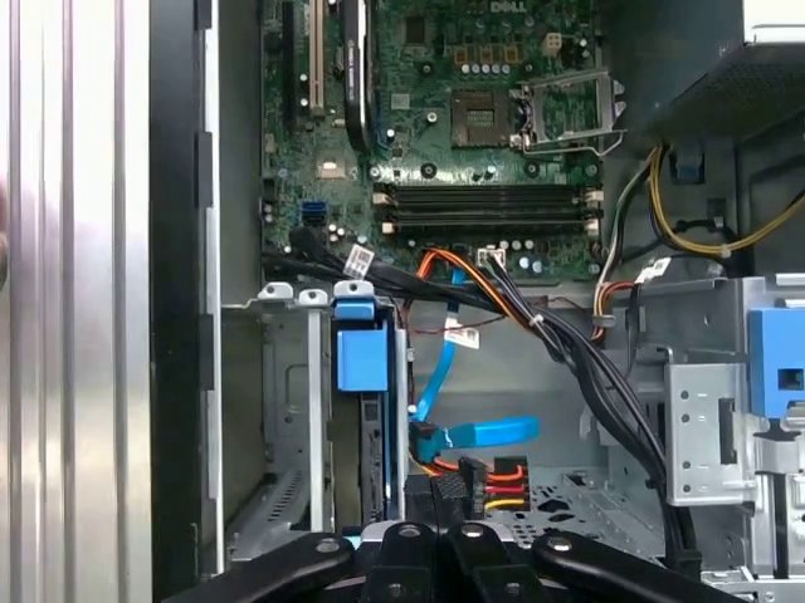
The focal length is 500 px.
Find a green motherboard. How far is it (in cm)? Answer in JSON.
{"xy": [448, 176], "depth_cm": 36.2}
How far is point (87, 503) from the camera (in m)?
0.37
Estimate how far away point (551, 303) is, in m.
0.37
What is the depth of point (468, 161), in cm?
36.2
